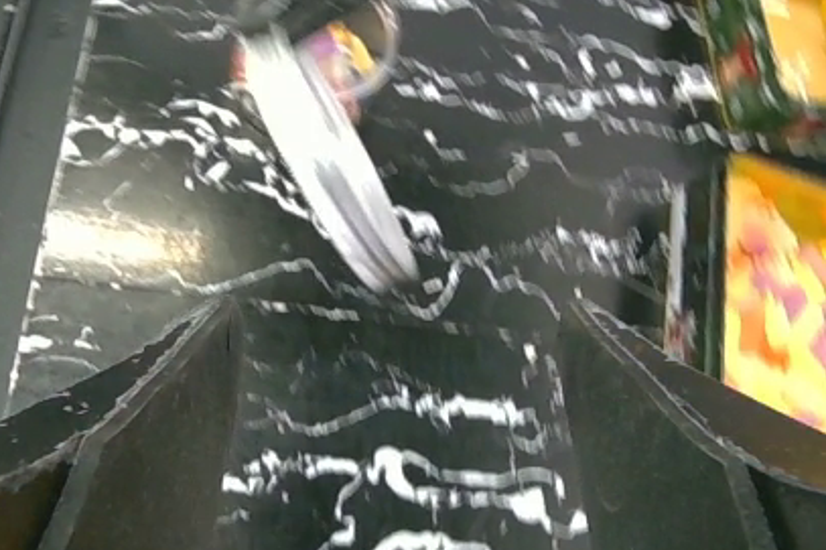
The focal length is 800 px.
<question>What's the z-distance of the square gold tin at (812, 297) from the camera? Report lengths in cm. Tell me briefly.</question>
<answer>The square gold tin at (812, 297) lies at roughly 50.2 centimetres from the camera.</answer>
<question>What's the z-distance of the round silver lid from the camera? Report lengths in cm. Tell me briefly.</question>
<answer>The round silver lid lies at roughly 19.0 centimetres from the camera.</answer>
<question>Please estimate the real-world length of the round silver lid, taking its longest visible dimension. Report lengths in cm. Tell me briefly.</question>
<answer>Judging from the image, the round silver lid is about 7.5 centimetres long.</answer>
